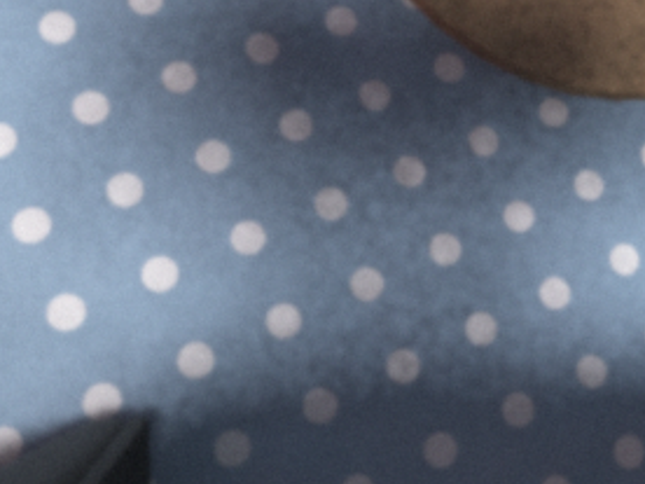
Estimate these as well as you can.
the spot at pixel (1, 225) z-depth: 15.3 centimeters
the spot at pixel (590, 190) depth: 16.4 centimeters
depth at the spot at pixel (475, 307): 15.9 centimeters
